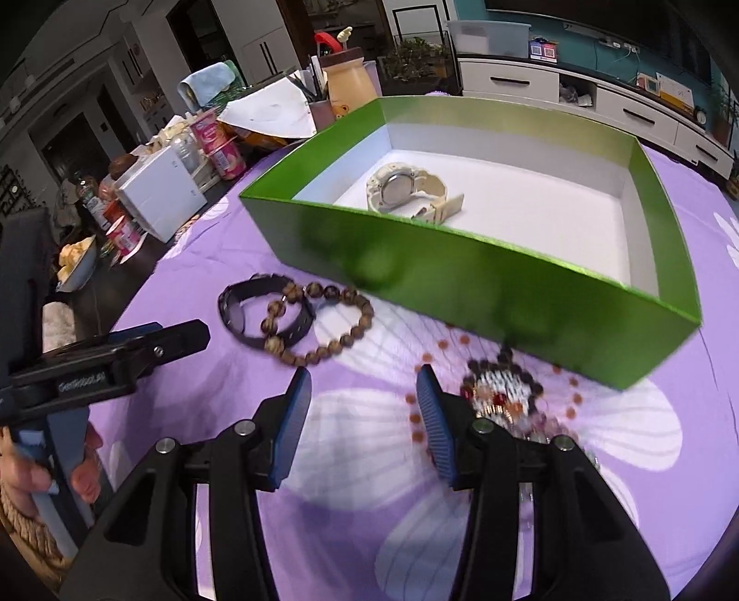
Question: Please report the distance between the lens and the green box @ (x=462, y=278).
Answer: 123 millimetres

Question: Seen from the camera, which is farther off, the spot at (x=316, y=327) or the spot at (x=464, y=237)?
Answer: the spot at (x=316, y=327)

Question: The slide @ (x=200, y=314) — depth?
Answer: no slide visible

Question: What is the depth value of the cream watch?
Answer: 226 millimetres

